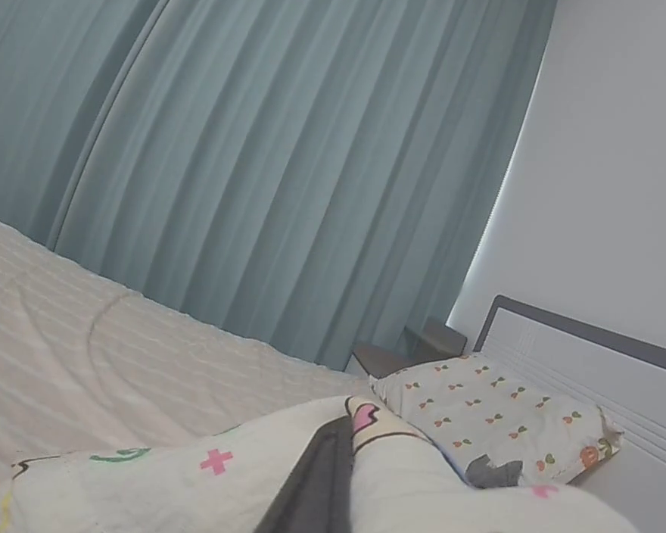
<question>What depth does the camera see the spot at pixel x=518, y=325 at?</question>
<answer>123.2 centimeters</answer>
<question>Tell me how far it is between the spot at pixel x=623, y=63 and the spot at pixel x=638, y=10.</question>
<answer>25.4 centimeters</answer>
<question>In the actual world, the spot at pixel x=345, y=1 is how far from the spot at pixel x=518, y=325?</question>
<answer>148.8 centimeters</answer>
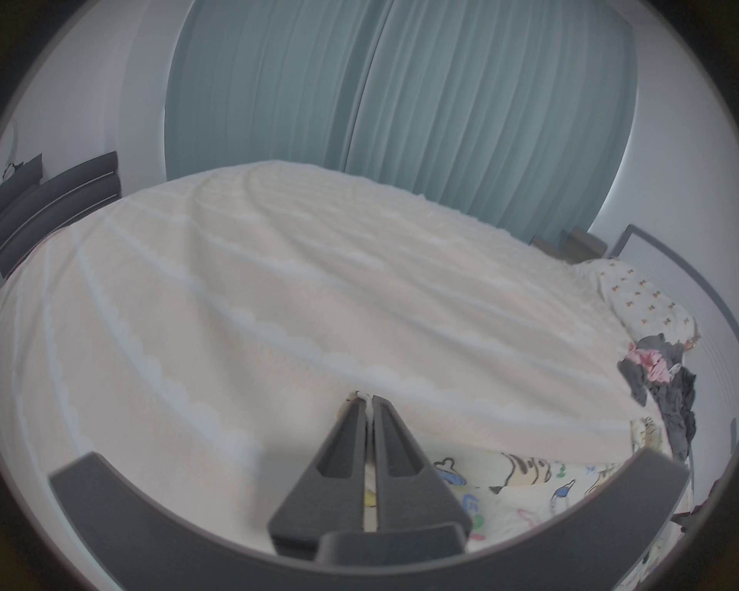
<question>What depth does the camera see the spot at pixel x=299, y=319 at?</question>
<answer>15.1 centimeters</answer>
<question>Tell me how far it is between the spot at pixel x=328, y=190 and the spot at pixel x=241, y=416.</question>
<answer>53.7 centimeters</answer>
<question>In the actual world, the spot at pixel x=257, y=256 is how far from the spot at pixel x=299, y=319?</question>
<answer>10.2 centimeters</answer>
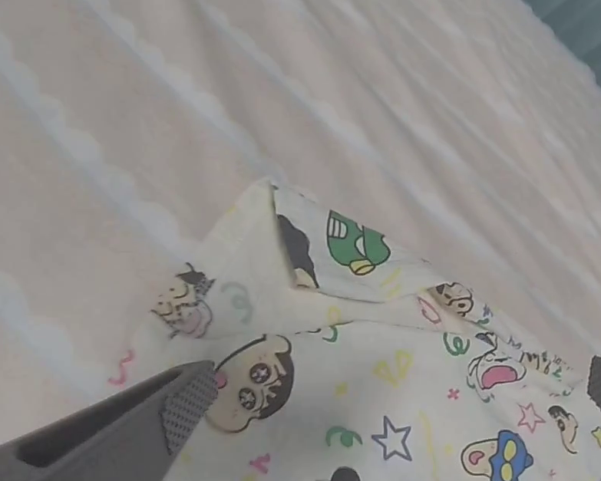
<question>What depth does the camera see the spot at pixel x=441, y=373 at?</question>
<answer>23.3 centimeters</answer>
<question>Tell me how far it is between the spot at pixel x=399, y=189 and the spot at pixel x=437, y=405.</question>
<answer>15.9 centimeters</answer>
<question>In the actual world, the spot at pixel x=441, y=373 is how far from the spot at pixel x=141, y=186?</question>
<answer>20.3 centimeters</answer>
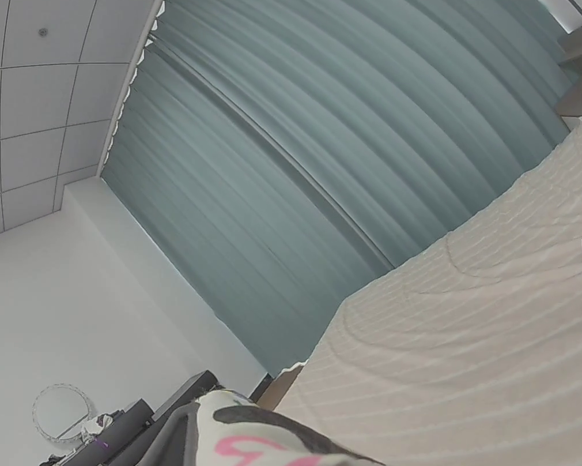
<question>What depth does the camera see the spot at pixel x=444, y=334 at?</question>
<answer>88.0 centimeters</answer>
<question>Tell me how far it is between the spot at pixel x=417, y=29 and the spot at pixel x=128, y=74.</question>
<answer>225.9 centimeters</answer>
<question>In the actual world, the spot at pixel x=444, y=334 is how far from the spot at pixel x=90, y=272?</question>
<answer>297.6 centimeters</answer>
